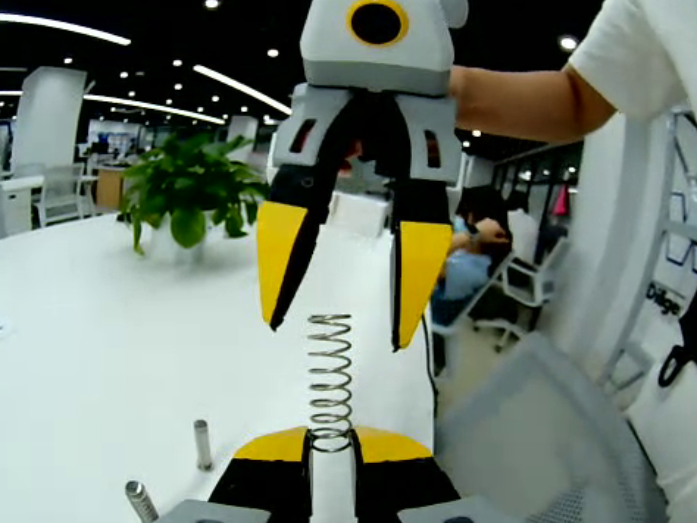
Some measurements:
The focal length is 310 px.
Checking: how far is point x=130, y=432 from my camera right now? 0.21 metres
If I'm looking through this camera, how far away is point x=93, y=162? 4.26 metres
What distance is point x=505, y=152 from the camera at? 5.35 metres
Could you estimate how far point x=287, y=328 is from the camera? 0.49 metres
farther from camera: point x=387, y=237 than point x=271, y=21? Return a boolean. false
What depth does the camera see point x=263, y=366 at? 0.38 metres
